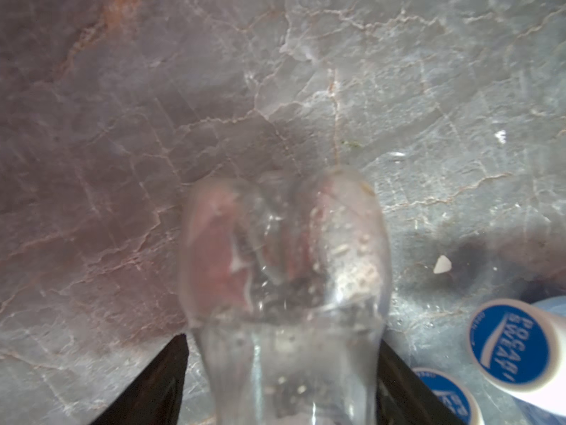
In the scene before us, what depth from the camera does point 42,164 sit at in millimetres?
92

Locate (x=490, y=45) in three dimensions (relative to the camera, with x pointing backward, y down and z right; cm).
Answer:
(-10.2, -6.5, 8.6)

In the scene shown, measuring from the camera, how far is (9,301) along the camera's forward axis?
0.326ft

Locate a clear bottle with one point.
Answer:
(283, 258)

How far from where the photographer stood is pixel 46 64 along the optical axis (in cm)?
8.6

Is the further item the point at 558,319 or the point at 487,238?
the point at 487,238

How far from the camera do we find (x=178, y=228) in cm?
10.2

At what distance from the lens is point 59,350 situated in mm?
105

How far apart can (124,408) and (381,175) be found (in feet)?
0.375

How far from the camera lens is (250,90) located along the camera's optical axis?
95 mm

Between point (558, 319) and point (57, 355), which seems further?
point (57, 355)

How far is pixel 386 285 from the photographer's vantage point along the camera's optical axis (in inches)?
4.55

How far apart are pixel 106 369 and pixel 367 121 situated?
15.8cm

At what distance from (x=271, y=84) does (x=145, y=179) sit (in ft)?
0.207

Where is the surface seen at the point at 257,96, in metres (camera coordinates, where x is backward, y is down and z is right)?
(-0.096, -0.044, -0.010)

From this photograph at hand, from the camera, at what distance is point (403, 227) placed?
0.112 meters

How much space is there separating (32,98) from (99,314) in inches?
3.38
